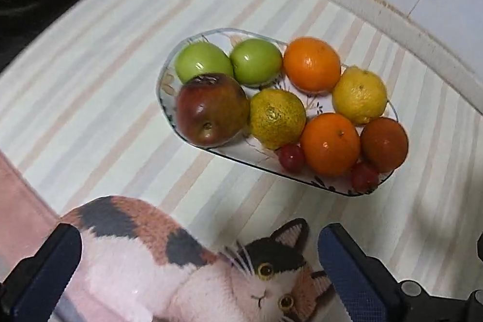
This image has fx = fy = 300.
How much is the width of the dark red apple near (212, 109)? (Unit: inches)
Just about 2.5 in.
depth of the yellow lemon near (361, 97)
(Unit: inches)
Depth: 10.2 in.
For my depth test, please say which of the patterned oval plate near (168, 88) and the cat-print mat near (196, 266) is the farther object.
The patterned oval plate is further.
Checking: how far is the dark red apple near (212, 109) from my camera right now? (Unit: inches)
I'd say 9.5 in.
